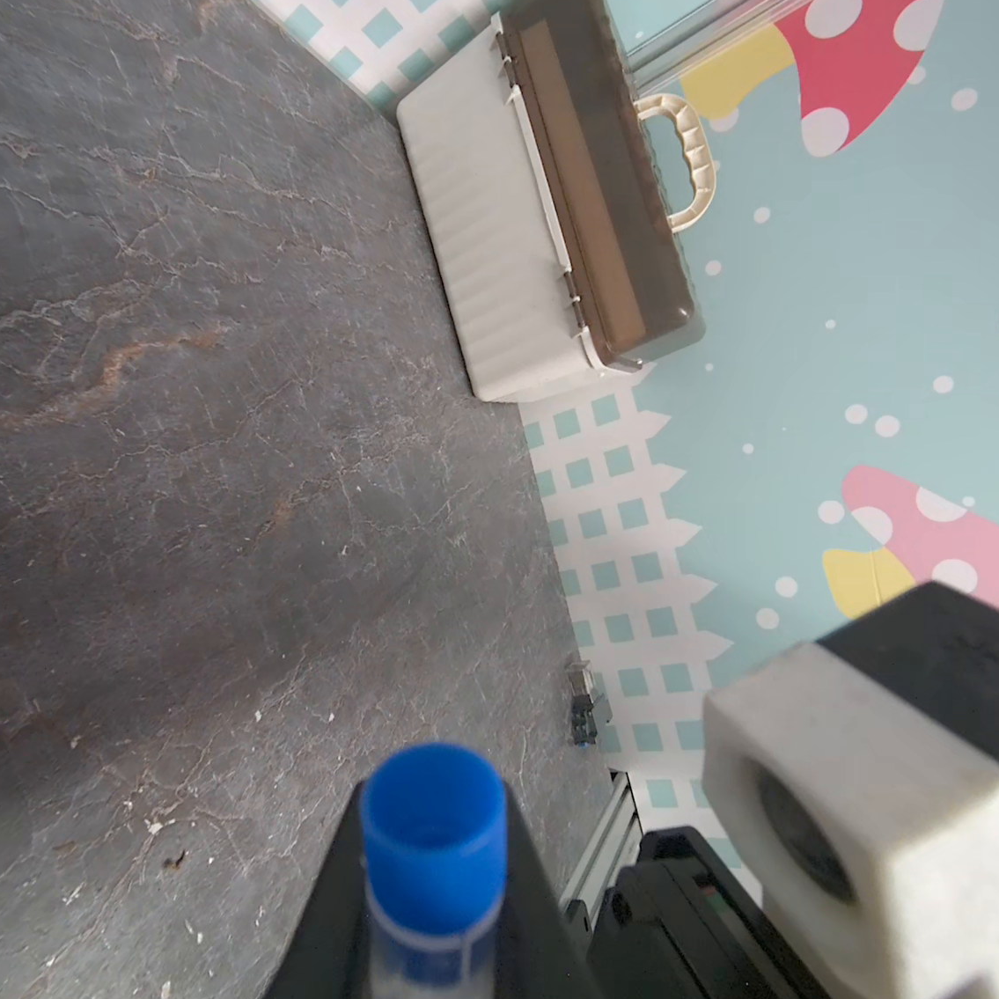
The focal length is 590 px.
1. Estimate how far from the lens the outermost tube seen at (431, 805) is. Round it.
about 3 in
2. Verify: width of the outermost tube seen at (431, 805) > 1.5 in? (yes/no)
no
